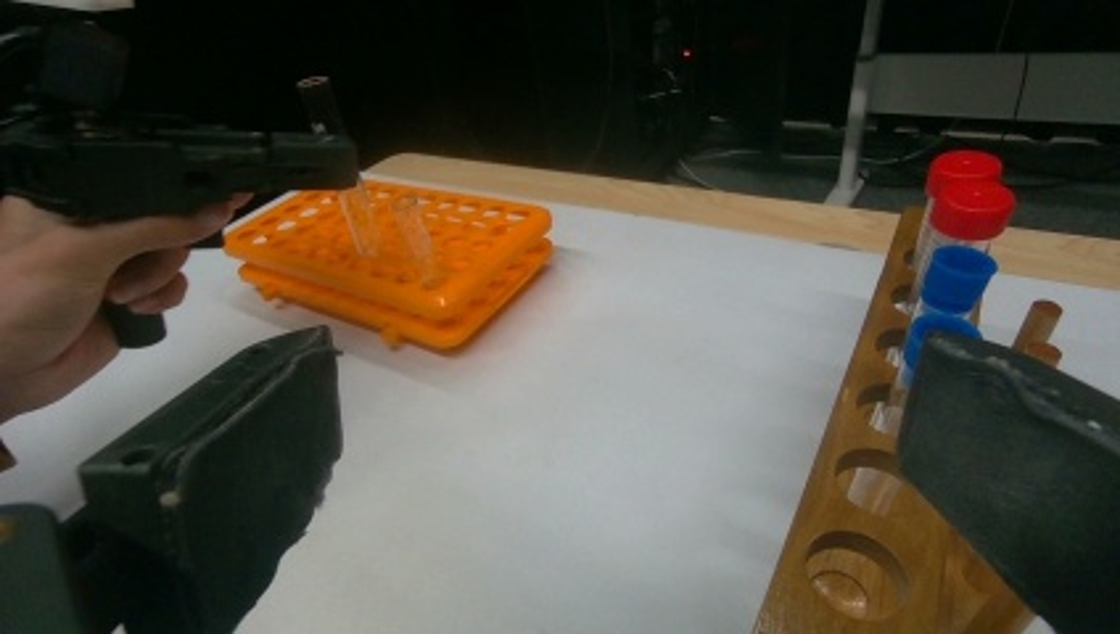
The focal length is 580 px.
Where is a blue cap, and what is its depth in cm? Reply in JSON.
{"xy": [962, 268], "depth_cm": 16.3}
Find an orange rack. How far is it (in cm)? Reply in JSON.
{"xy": [305, 268], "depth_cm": 39.3}
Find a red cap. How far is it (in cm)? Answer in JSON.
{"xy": [973, 204], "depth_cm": 17.7}
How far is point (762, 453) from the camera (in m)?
0.272
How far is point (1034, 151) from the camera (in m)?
1.699
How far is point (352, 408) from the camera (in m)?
0.341
